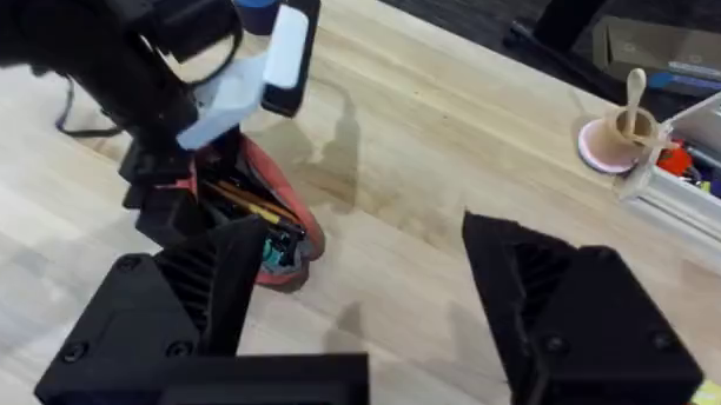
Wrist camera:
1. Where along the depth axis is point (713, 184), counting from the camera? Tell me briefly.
About 55.2cm.
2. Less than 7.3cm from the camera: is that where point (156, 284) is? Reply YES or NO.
NO
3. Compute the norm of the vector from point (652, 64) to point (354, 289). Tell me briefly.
About 157.5cm, straight-line.
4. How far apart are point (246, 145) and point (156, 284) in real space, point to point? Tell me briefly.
Looks like 35.5cm.
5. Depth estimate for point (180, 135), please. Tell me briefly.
Estimated at 35.3cm.
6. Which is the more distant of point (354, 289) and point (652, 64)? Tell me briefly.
Point (652, 64), by depth.
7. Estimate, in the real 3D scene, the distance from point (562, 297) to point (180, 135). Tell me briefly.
Approximately 31.9cm.
